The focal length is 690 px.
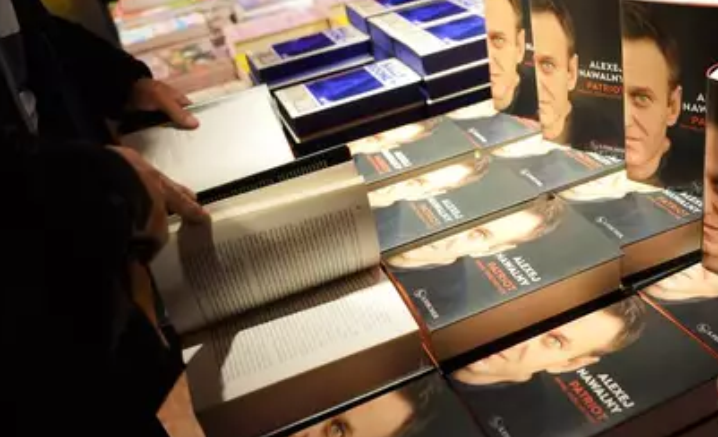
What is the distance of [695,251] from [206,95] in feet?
4.56

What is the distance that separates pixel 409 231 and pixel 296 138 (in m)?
0.48

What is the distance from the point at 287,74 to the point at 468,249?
35.2 inches

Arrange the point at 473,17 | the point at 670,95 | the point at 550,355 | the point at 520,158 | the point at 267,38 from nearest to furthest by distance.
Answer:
the point at 550,355 < the point at 670,95 < the point at 520,158 < the point at 473,17 < the point at 267,38

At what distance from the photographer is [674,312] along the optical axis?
95 cm

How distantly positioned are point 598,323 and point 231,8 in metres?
2.08

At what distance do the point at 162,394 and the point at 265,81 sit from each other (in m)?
1.23

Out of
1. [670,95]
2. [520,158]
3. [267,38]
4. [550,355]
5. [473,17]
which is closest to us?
[550,355]

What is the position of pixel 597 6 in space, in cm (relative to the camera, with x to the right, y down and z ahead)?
(42, -37, 122)

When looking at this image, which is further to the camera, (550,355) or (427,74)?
(427,74)

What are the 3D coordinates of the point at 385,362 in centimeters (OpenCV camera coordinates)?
(4, 20, 98)

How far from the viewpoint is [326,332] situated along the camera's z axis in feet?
3.32

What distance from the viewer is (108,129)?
4.80 ft

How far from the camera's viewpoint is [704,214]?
1.01m

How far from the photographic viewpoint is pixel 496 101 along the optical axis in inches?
61.7

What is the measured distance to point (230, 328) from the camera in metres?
1.06

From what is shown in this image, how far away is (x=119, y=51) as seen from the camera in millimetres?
1434

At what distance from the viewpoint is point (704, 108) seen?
1.09m

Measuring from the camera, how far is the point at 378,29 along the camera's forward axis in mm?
1779

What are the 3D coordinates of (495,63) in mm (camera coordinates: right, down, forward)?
(300, -341, 1534)

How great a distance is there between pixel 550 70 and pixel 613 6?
0.62 ft

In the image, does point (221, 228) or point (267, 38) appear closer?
point (221, 228)

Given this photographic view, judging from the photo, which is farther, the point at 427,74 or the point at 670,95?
the point at 427,74
